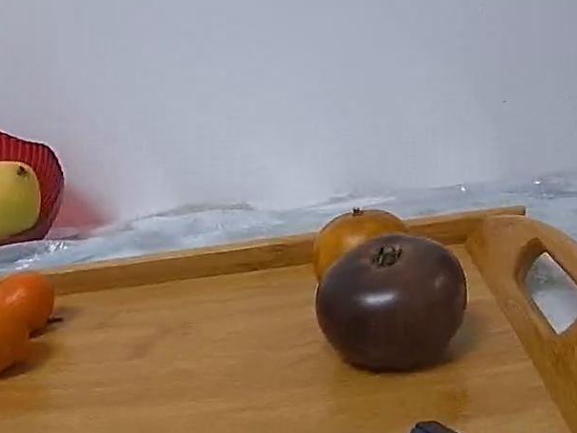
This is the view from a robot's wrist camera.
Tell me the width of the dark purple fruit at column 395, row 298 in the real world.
About 0.063 metres, judging by the image.

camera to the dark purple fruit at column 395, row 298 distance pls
It's about 0.274 metres away.

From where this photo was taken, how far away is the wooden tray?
I'd say 0.295 metres.

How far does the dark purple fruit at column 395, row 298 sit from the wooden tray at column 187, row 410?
Around 0.097 metres.

